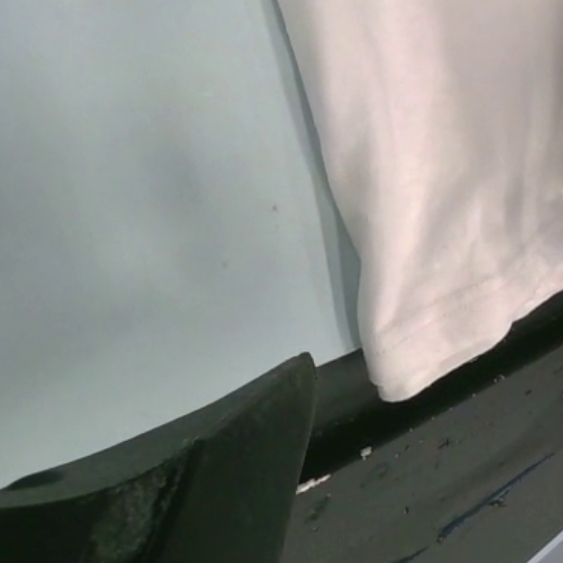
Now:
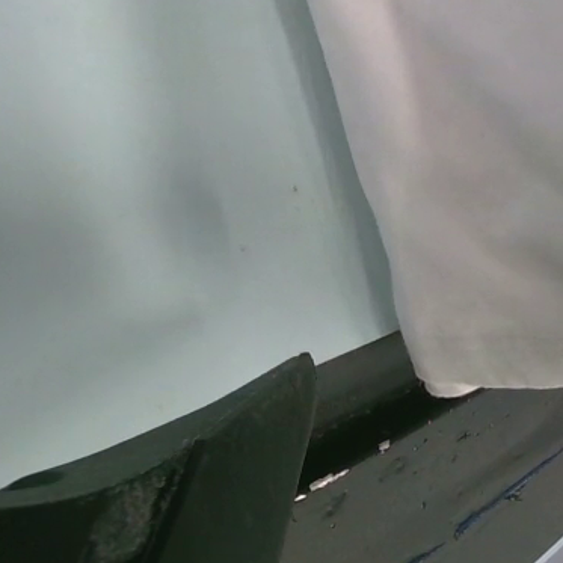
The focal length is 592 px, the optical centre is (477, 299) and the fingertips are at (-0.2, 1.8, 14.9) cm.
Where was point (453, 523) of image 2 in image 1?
[436, 527]
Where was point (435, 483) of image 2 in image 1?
[417, 489]
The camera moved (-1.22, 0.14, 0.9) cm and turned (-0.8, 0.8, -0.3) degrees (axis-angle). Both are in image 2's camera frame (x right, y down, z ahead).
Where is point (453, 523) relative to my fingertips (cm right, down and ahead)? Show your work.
In image 1: (436, 527)
Lens distortion: small
Without the rotation = (436, 527) rotated by (0.8, -0.8, 0.3) degrees = (427, 518)
Shift in x = 427 - 453 = -26 px
Pixels from centre = 427 - 477 = -50 px
Depth = (focal length * move right - pixels from centre * move ahead) / shift = (592 * (-1.22) - (-50) * 0.9) / (-26) = (-722.24 - (-45)) / (-26) = -677.24 / (-26) = 26.0 cm
Right of the camera = (x - centre x) * depth / focal length = (453 - 477) * 26.0 / 592 = -1.1 cm
Down from the camera = (y - centre y) * depth / focal length = (523 - 299) * 26.0 / 592 = 9.8 cm
From the fingertips = (right, down, depth) - fingertips = (-1.1, 9.8, 26.0) - (-0.2, 1.8, 14.9) = (-0.9, 8.0, 11.1) cm
Would closing now pinch that exact spot? no
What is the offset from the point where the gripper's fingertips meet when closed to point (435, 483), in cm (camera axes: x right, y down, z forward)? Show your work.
In image 1: (417, 489)
Lens distortion: small
Without the rotation = (417, 489) rotated by (0.8, -0.8, 0.3) degrees = (408, 480)
Shift in x = 408 - 435 = -27 px
Pixels from centre = 408 - 477 = -69 px
Depth = (focal length * move right - pixels from centre * move ahead) / shift = (592 * (-1.22) - (-69) * 0.9) / (-27) = (-722.24 - (-62.1)) / (-27) = -660.14 / (-27) = 24.4 cm
Right of the camera = (x - centre x) * depth / focal length = (435 - 477) * 24.4 / 592 = -1.7 cm
Down from the camera = (y - centre y) * depth / focal length = (483 - 299) * 24.4 / 592 = 7.6 cm
From the fingertips = (right, down, depth) - fingertips = (-1.7, 7.6, 24.4) - (-0.2, 1.8, 14.9) = (-1.5, 5.8, 9.5) cm
Would closing now pinch that exact spot? no
